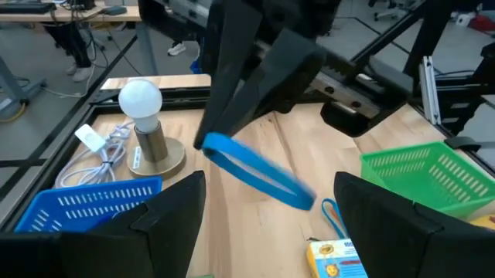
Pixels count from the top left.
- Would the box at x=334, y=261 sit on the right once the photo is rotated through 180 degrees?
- no
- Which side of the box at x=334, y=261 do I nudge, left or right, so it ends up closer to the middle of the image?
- right
